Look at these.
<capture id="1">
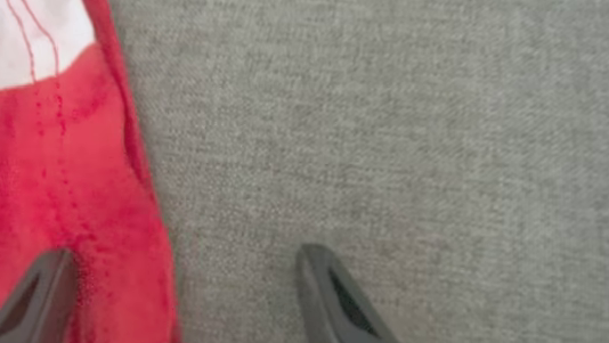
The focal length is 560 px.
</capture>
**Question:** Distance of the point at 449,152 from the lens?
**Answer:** approximately 4.5 in

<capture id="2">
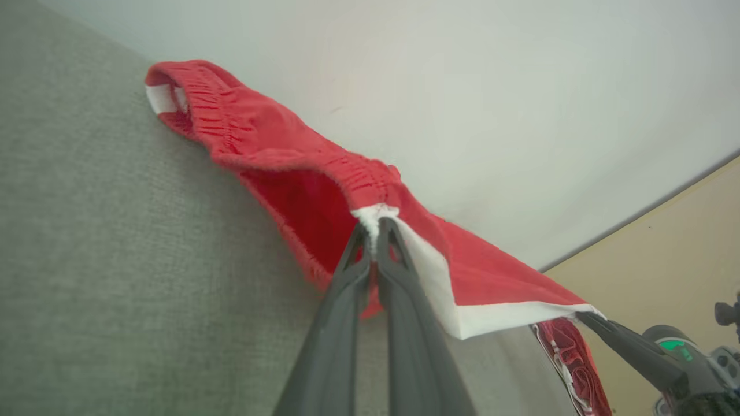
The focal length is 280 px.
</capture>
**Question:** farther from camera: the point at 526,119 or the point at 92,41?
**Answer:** the point at 526,119

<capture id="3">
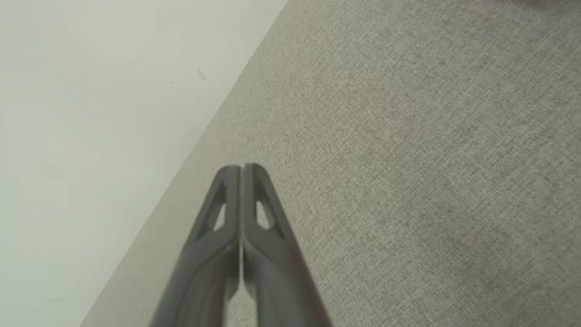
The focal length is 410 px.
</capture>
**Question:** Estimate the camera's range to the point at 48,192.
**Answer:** approximately 24.5 in

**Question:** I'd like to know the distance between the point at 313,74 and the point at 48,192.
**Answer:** approximately 19.8 in

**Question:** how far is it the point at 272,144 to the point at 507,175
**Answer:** approximately 8.2 in

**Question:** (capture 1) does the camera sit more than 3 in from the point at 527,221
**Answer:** yes

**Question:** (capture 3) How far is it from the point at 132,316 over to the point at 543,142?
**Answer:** approximately 16.2 in

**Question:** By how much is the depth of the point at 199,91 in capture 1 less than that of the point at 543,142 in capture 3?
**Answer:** 1.8 in

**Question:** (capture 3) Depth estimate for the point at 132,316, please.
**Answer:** approximately 16.9 in

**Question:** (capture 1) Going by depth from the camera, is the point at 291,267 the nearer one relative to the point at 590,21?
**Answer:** yes

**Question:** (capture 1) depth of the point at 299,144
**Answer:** approximately 4.5 in

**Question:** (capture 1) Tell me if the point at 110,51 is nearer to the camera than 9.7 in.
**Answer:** yes

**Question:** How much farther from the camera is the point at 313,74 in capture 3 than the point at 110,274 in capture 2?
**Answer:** 9.6 in

